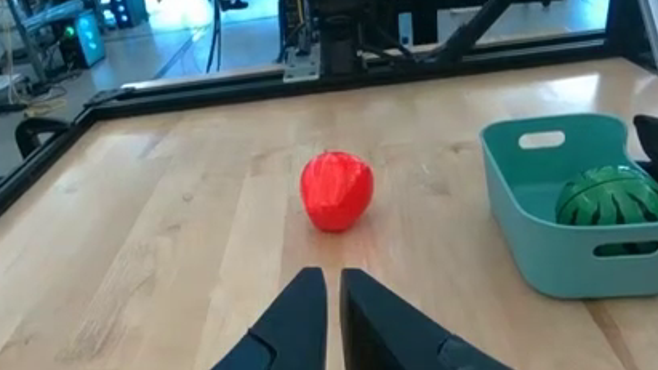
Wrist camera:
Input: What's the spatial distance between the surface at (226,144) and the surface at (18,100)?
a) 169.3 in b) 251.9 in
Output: a
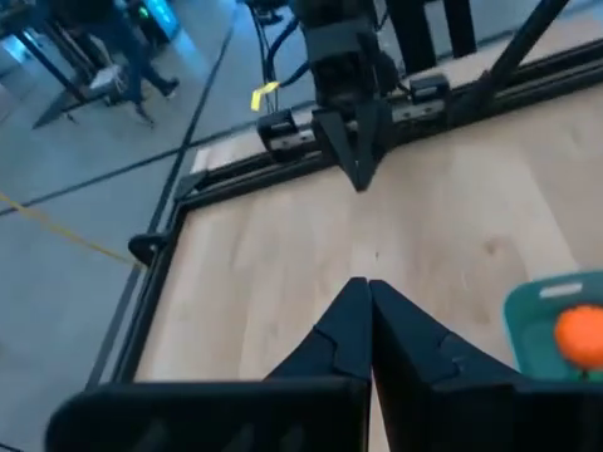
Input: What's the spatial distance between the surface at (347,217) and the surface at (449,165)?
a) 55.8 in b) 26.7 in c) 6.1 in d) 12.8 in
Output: c
